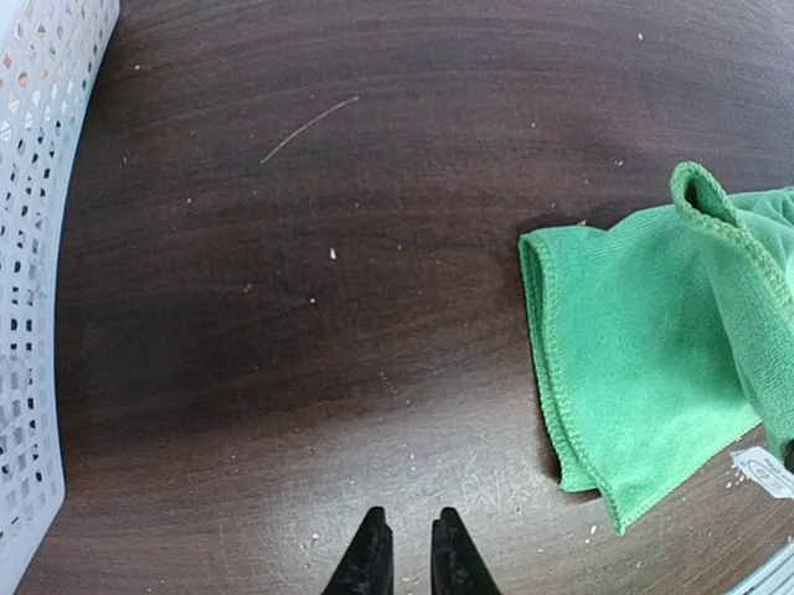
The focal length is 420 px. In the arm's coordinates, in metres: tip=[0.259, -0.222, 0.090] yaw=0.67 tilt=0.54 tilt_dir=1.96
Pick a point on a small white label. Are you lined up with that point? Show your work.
Small white label: pixel (753, 461)
Where the gripper would land: (381, 449)
Offset right in the image ≈ 0.255 m
Offset up in the image ≈ -0.042 m
Image right, in the arm's axes = (cos(yaw), sin(yaw)) = (cos(0.67), sin(0.67)) = (0.784, 0.621)
Image up, in the arm's axes = (-sin(yaw), cos(yaw)) = (-0.621, 0.784)
Move = offset right * image right + offset up * image up = 0.255 * (0.784, 0.621) + (-0.042) * (-0.621, 0.784) = (0.226, 0.125) m
New position = tip + move = (0.259, -0.222) + (0.226, 0.125) = (0.485, -0.097) m
Distance to move = sqrt(0.226^2 + 0.125^2) = 0.258 m
Lined up (within 0.02 m)? 0.258 >= 0.02, so no
